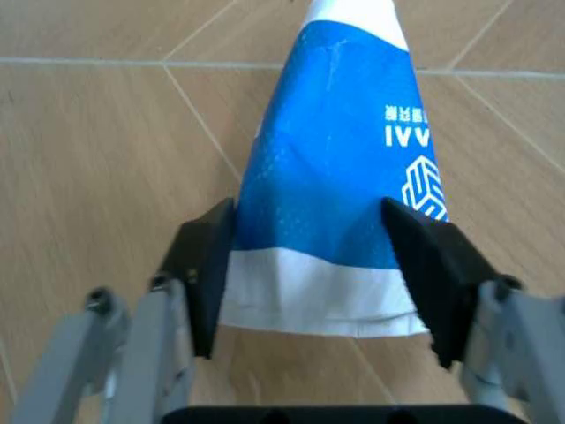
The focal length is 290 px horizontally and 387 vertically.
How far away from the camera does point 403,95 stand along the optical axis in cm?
13.0

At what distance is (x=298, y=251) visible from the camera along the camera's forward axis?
0.366 ft

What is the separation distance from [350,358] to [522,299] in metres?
0.091

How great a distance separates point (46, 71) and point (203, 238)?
21.3cm

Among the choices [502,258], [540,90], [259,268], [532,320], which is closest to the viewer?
[532,320]

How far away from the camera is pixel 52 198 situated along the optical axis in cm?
18.0

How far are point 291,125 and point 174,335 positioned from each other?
0.075 meters

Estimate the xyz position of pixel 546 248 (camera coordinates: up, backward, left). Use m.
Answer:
(-0.015, -0.155, -0.145)

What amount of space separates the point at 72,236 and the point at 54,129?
0.068 m

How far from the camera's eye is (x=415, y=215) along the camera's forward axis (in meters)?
0.100

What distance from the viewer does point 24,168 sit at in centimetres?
18.8

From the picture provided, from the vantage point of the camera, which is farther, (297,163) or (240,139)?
(240,139)

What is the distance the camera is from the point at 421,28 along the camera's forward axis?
20.6cm

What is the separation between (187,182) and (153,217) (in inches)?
1.02

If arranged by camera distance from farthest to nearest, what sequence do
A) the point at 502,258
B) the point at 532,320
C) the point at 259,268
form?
1. the point at 502,258
2. the point at 259,268
3. the point at 532,320

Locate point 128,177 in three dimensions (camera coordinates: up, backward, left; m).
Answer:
(0.017, -0.182, 0.098)

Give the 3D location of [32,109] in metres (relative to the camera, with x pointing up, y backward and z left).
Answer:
(0.055, -0.202, 0.180)

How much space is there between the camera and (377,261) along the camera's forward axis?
11.8 centimetres

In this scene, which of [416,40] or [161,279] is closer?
[161,279]

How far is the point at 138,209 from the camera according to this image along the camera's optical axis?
17.5 cm

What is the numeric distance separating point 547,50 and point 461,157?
9.4cm

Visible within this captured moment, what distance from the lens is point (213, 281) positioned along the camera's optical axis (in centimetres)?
8.9

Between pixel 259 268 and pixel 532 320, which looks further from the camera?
pixel 259 268
